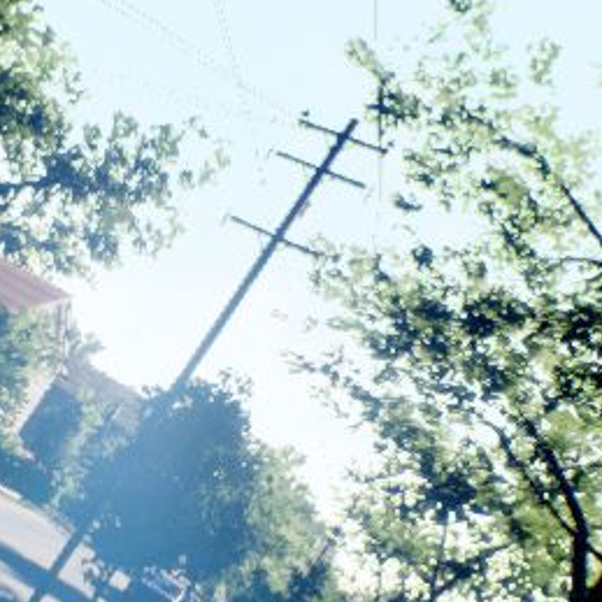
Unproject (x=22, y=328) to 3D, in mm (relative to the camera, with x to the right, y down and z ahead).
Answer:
(-10544, 1008, 26660)

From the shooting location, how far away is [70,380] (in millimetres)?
75844

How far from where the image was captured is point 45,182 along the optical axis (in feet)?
104

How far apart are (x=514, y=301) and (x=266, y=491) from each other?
37.0 ft

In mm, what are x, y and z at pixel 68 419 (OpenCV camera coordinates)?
(-11052, 5593, 33484)

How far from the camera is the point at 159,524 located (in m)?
14.9

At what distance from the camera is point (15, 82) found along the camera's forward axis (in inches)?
1115

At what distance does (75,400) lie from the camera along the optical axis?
3371 centimetres

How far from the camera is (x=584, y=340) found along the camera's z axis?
16.0 meters

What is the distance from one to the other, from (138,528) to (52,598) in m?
4.48

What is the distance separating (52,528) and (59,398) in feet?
144

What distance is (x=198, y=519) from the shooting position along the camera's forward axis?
15473 mm

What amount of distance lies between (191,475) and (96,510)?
121 inches

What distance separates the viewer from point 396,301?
1453 centimetres

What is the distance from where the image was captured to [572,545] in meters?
16.6

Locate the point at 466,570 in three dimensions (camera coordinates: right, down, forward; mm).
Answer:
(9718, 16695, 46968)
